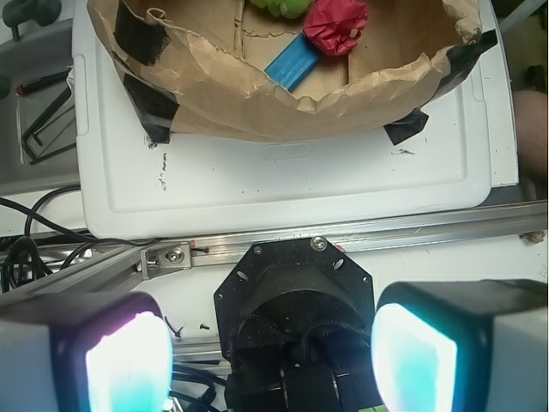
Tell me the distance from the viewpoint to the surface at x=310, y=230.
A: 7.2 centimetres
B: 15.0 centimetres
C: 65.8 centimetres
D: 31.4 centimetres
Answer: D
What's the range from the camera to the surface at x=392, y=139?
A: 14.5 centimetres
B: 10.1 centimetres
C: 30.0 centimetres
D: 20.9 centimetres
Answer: C
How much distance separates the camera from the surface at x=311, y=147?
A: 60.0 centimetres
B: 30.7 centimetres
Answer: B
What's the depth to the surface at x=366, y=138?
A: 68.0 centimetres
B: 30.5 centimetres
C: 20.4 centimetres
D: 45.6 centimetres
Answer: B
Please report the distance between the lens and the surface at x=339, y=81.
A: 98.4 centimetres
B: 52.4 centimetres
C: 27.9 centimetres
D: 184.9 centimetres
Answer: C
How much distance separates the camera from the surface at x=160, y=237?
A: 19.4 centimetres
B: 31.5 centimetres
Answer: B
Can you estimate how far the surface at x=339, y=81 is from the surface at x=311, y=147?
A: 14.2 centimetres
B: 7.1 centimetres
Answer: B
